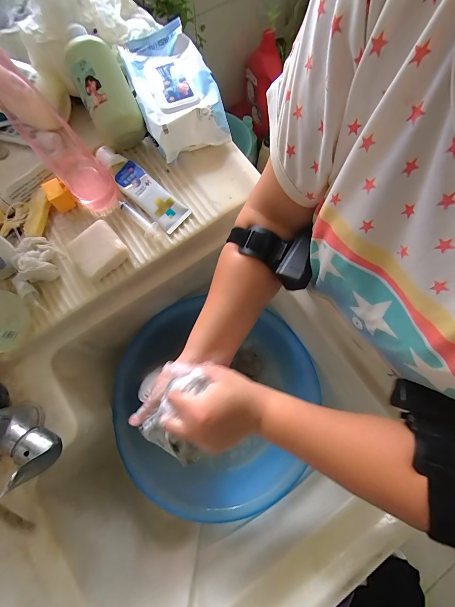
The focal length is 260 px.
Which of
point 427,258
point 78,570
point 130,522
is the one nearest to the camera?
point 427,258

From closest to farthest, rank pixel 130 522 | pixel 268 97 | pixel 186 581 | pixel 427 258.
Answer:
pixel 427 258
pixel 268 97
pixel 186 581
pixel 130 522

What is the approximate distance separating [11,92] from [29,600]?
617mm

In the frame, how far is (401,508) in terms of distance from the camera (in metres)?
0.219

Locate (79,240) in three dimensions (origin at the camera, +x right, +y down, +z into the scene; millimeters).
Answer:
(-205, -88, 367)

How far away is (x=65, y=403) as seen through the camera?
0.382 meters

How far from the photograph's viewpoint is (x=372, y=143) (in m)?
0.180

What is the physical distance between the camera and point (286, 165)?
0.814 feet

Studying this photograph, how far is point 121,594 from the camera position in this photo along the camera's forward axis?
1.209ft

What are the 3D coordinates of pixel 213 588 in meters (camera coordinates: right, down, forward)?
(-0.019, 0.380, 0.352)

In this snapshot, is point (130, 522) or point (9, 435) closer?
point (9, 435)

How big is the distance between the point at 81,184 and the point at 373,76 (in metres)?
0.395

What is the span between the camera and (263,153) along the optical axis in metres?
1.398

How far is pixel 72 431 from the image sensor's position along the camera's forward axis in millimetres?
371

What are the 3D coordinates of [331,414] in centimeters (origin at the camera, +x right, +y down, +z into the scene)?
(10.5, 11.1, 26.6)

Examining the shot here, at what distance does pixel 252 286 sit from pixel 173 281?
0.190m

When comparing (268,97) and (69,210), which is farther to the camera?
(69,210)

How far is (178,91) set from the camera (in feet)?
1.294

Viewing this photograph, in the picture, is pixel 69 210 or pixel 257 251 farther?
pixel 69 210

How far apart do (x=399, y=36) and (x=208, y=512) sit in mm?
584

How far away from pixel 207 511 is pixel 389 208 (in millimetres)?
500

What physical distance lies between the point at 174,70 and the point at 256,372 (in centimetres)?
54.6

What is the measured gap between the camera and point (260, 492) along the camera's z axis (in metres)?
0.446
